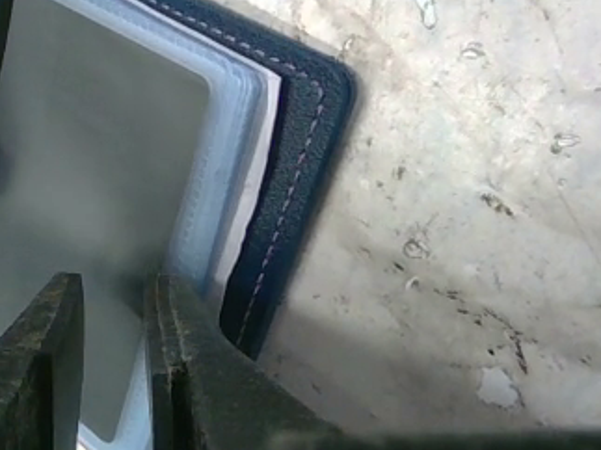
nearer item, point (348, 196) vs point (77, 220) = point (348, 196)
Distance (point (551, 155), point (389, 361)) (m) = 0.042
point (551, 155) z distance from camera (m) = 0.114
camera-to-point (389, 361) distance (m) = 0.135
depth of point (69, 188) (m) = 0.158
